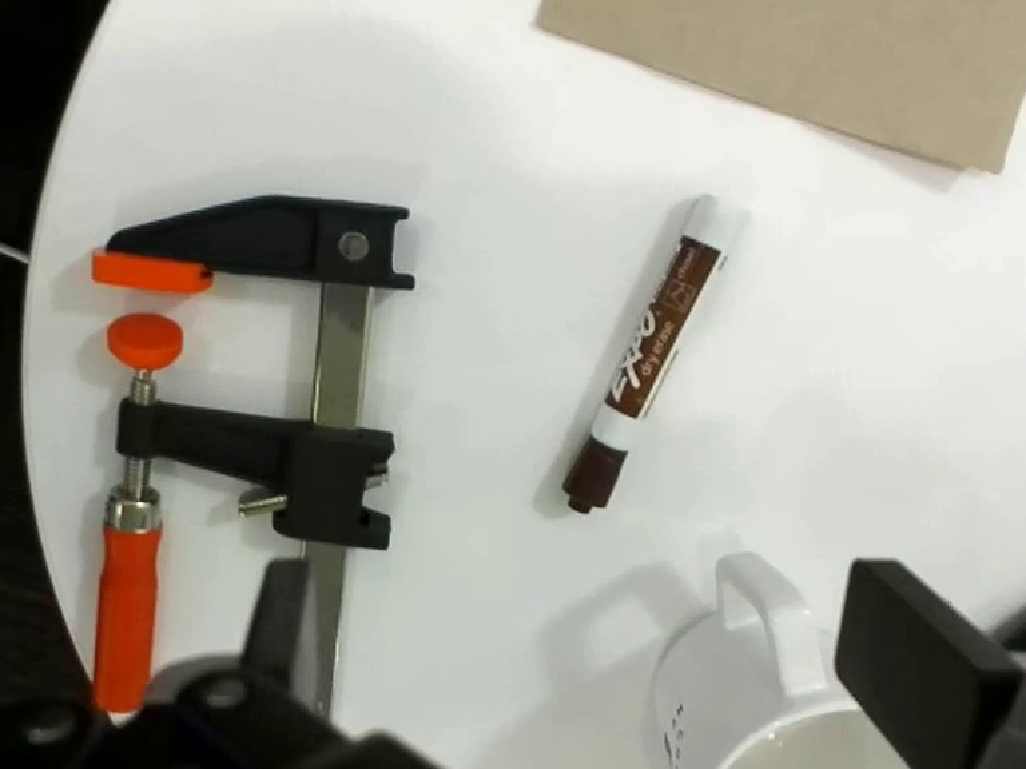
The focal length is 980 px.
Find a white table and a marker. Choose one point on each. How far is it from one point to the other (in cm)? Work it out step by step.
White table: pixel (275, 106), depth ~ 32.4 cm
Marker: pixel (651, 353), depth ~ 33.8 cm
Difference across the image ~ 15.1 cm
Depth difference = 33.8 - 32.4 = 1.4 cm
Straight-line distance = sqrt(difference across the image**2 + depth difference**2) = sqrt(15.1**2 + 1.4**2) = 15.2 cm
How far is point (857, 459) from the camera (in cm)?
37.4
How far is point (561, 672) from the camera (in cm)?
40.0
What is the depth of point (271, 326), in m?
0.35
